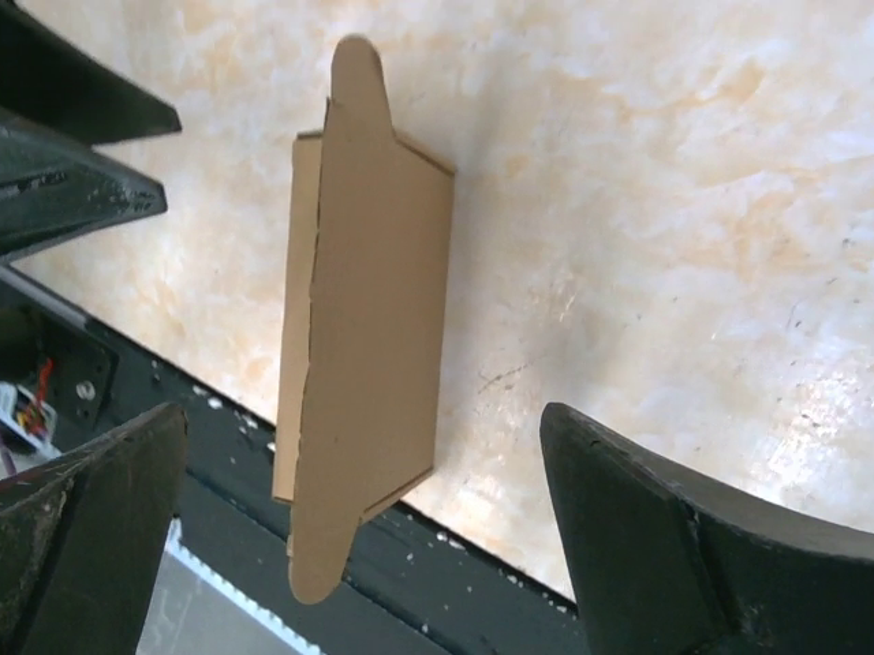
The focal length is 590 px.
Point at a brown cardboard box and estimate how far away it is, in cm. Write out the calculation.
Pixel: (372, 198)
Edge pixels: (351, 543), (379, 60)
Span in pixels = sqrt((379 - 351)^2 + (543 - 60)^2) = 484 px
True span: about 21.3 cm
Distance = focal length * true span / span in pixels = 590 * 21.3 / 484 = 26.0 cm
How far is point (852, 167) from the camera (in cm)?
26.3
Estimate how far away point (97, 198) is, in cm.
21.4
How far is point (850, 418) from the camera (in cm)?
26.7
